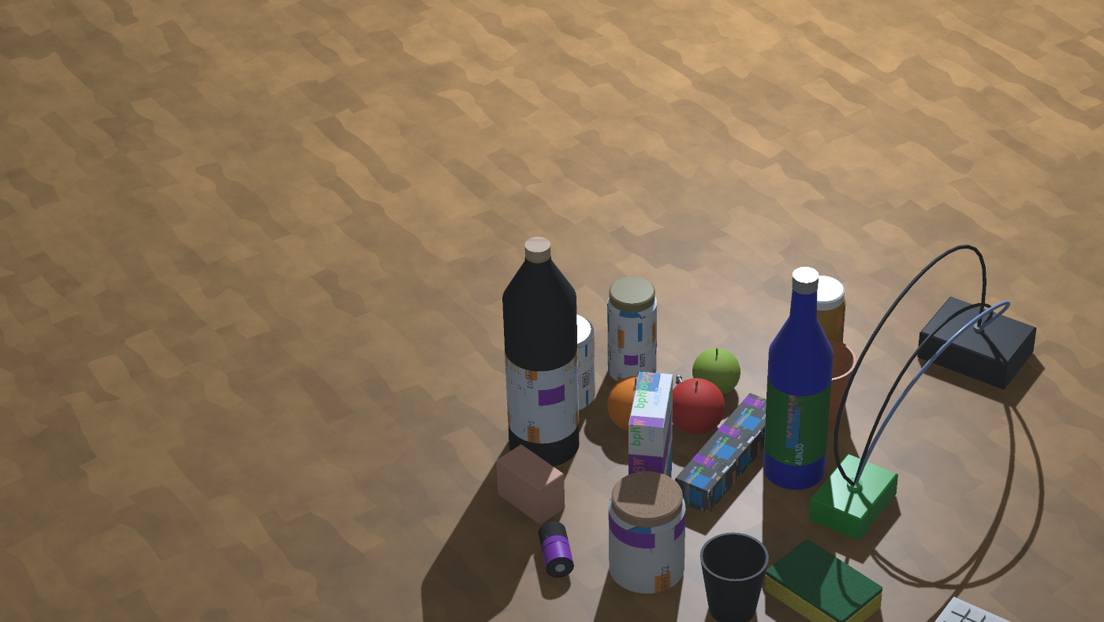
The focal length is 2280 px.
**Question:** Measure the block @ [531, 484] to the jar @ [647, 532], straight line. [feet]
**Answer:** 0.6 feet

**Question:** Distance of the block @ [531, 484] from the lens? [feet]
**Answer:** 8.9 feet

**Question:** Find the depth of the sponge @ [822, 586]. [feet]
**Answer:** 8.5 feet

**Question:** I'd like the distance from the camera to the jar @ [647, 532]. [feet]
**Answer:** 8.5 feet

